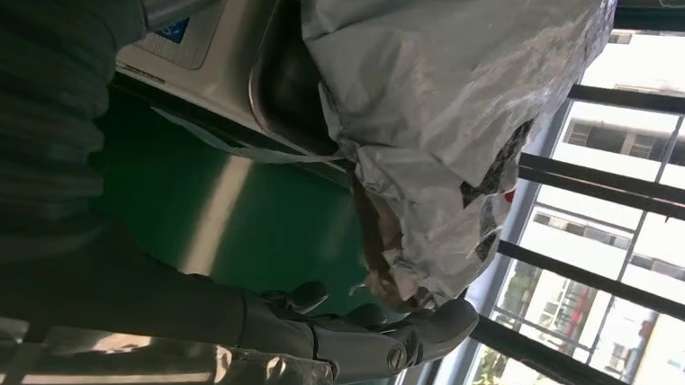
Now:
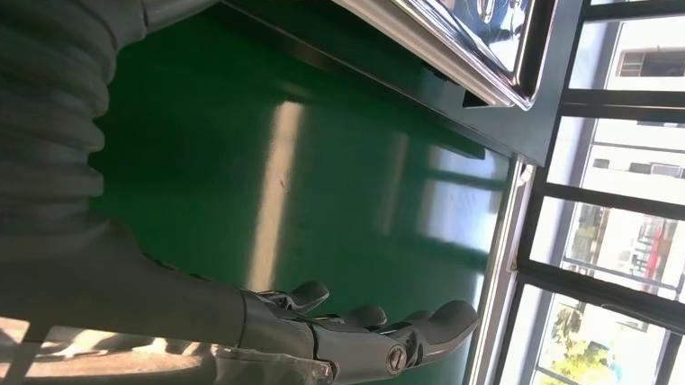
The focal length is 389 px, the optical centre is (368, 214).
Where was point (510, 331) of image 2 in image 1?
[435, 375]
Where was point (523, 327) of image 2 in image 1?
[447, 372]
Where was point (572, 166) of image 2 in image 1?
[513, 222]
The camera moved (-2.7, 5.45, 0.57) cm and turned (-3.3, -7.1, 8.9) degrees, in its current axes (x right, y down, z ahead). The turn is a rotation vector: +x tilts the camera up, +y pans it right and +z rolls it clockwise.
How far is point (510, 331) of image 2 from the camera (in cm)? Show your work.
Match in image 1: (435, 375)
Lens distortion: small
Without the rotation = (435, 375) rotated by (3.3, 7.1, -8.9) degrees = (507, 338)
Parallax in y = 338 - 331 = 7 px, too small to triangulate
Estimated depth: about 269.5 cm
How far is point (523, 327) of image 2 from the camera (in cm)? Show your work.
Match in image 1: (447, 372)
Lens distortion: small
Without the rotation = (447, 372) rotated by (3.3, 7.1, -8.9) degrees = (519, 334)
Parallax in y = 334 - 327 = 7 px, too small to triangulate
Estimated depth: about 271.5 cm
